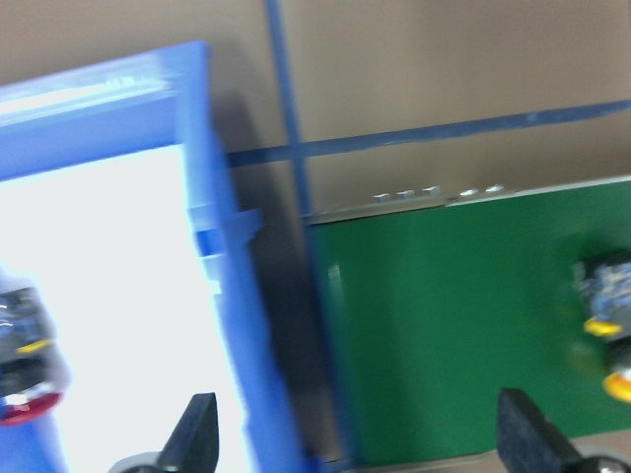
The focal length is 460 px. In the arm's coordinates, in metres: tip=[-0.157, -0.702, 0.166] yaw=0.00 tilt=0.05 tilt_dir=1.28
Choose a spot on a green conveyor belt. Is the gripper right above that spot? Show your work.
Green conveyor belt: pixel (452, 304)
Where the gripper would land: (339, 326)
Gap right in the image ≈ 0.063 m
Gap up in the image ≈ 0.012 m
Image right, in the arm's axes = (cos(yaw), sin(yaw)) = (cos(0.00), sin(0.00)) = (1.000, 0.000)
Image up, in the arm's axes = (-sin(yaw), cos(yaw)) = (0.000, 1.000)
Move = gap right × image right + gap up × image up = 0.063 × (1.000, 0.000) + 0.012 × (0.000, 1.000) = (0.063, 0.012) m
New position = tip + move = (-0.157, -0.702) + (0.063, 0.012) = (-0.094, -0.690) m
Length of the move = √(0.063² + 0.012²) = 0.064 m
Lined up (within 0.02 m)? 0.064 ≥ 0.02, so no
